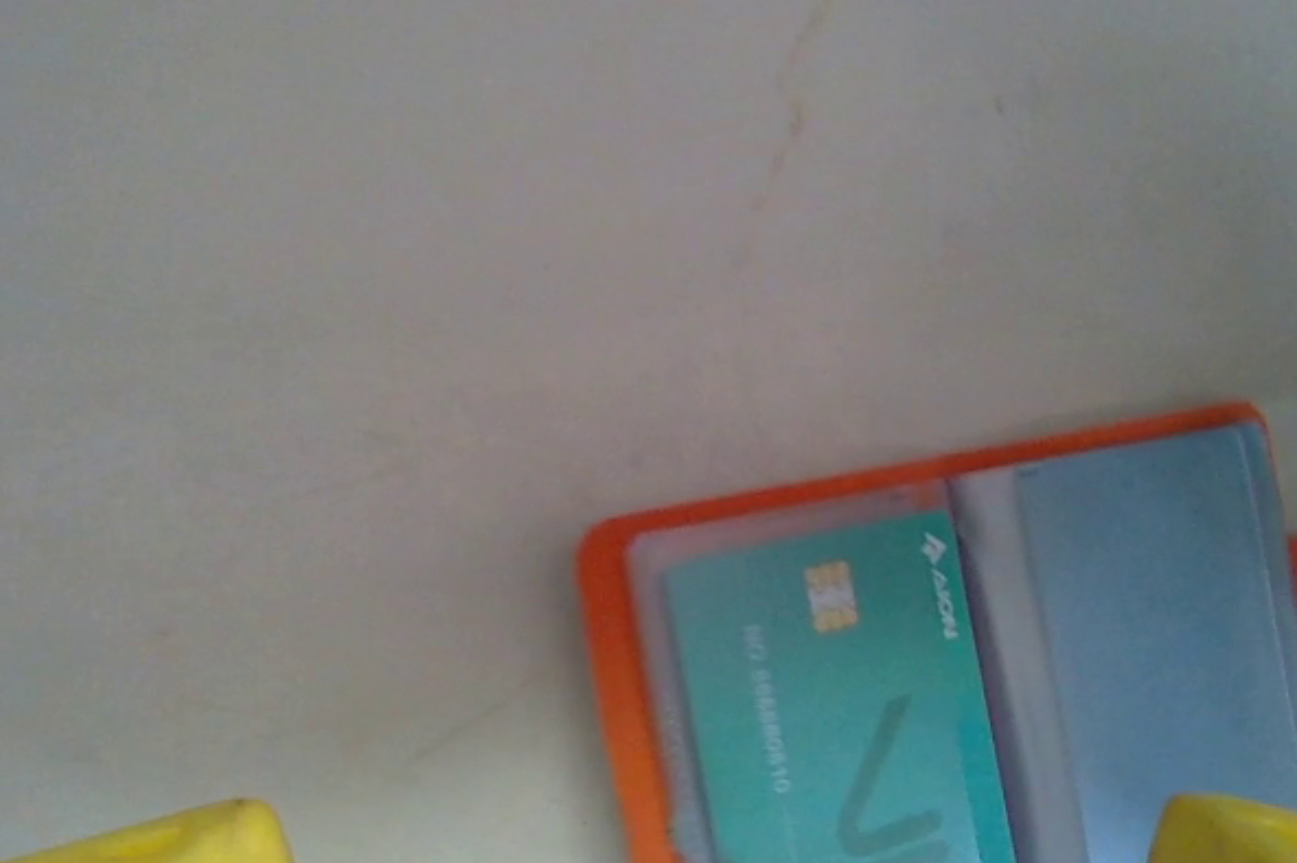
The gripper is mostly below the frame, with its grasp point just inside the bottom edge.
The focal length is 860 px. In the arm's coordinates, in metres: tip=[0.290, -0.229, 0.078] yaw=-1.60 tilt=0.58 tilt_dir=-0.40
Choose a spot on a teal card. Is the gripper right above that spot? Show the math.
Teal card: at (844, 789)
Spot straight below the gripper: (654, 768)
Error right in the image ≈ 0.031 m
Error up in the image ≈ -0.005 m
Image right, in the arm's axes = (cos(yaw), sin(yaw)) = (cos(-1.60), sin(-1.60)) = (-0.029, -1.000)
Image up, in the arm's axes = (-sin(yaw), cos(yaw)) = (1.000, -0.029)
Move = error right × image right + error up × image up = 0.031 × (-0.029, -1.000) + (-0.005) × (1.000, -0.029) = (-0.006, -0.031) m
Target = tip + move = (0.290, -0.229) + (-0.006, -0.031) = (0.284, -0.260) m
Distance to move = √((-0.006)² + (-0.031)²) = 0.032 m
Lined up (within 0.02 m)? 0.032 ≥ 0.02, so no
